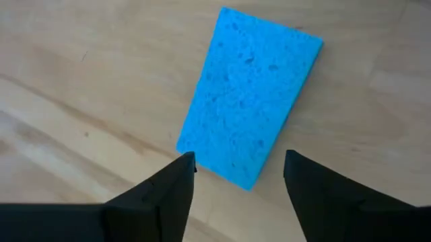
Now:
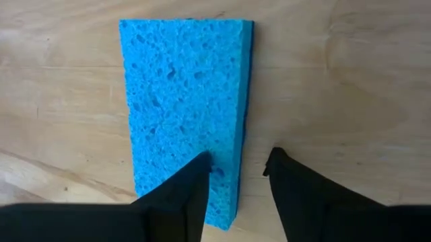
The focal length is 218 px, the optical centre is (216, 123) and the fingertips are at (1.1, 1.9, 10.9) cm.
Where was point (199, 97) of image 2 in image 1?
[265, 83]
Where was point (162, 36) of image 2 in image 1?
[254, 30]
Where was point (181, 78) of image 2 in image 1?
[257, 65]
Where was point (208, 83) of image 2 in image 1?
[277, 75]
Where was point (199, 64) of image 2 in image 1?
[275, 59]
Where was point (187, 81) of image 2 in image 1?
[261, 69]
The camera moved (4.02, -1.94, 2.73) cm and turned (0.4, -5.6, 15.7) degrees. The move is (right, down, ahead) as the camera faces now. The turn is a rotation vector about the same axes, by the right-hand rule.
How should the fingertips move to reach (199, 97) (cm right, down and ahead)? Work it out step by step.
Match in image 1: (265, 83)
Lens distortion: small
With the camera's turn undone = (265, 83) rotated by (-0.4, 5.6, -15.7) degrees = (275, 69)
Parallax in x = 275 - 199 = 76 px
Pixels from centre = 275 - 216 = 59 px
Depth = (focal length * move right - pixels from centre * move ahead) / parallax = (218 * 4.02 - 59 * 2.73) / 76 = (876.36 - 161.07) / 76 = 715.29 / 76 = 9.4 cm
Right of the camera = (x - centre x) * depth / focal length = (199 - 216) * 9.4 / 218 = -0.7 cm
Down from the camera = (y - centre y) * depth / focal length = (97 - 123) * 9.4 / 218 = -1.1 cm
Offset = (right, down, depth) - fingertips = (-0.7, -1.1, 9.4) - (1.1, 1.9, 10.9) = (-1.8, -3.0, -1.5) cm
If I closed now, would that point be between the fingertips? no
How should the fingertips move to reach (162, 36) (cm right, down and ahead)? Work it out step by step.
Match in image 1: (254, 30)
Lens distortion: small
With the camera's turn undone = (254, 30) rotated by (-0.4, 5.6, -15.7) degrees = (249, 20)
Parallax in x = 249 - 162 = 87 px
Pixels from centre = 249 - 216 = 33 px
Depth = (focal length * move right - pixels from centre * move ahead) / parallax = (218 * 4.02 - 33 * 2.73) / 87 = (876.36 - 90.09) / 87 = 786.27 / 87 = 9.0 cm
Right of the camera = (x - centre x) * depth / focal length = (162 - 216) * 9.0 / 218 = -2.2 cm
Down from the camera = (y - centre y) * depth / focal length = (36 - 123) * 9.0 / 218 = -3.6 cm
Offset = (right, down, depth) - fingertips = (-2.2, -3.6, 9.0) - (1.1, 1.9, 10.9) = (-3.3, -5.5, -1.9) cm
If I closed now, would that point be between the fingertips? no
